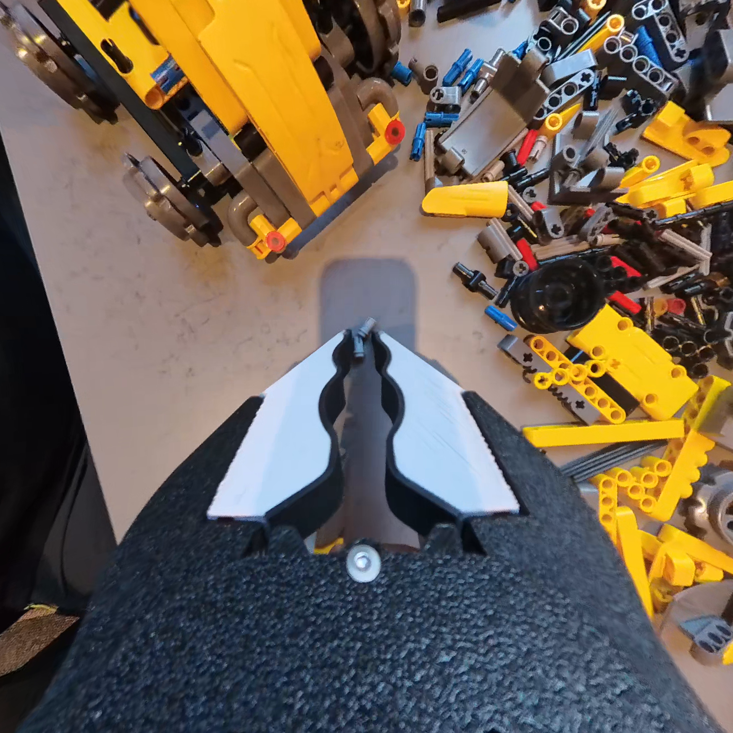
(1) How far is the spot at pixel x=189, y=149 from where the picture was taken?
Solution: about 4.5 in
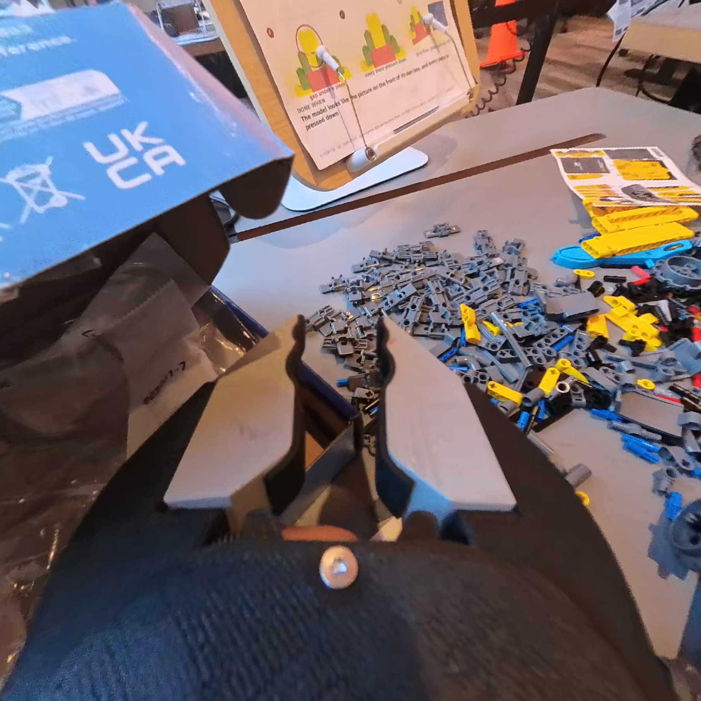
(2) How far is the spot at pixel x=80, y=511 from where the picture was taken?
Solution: about 5.2 in
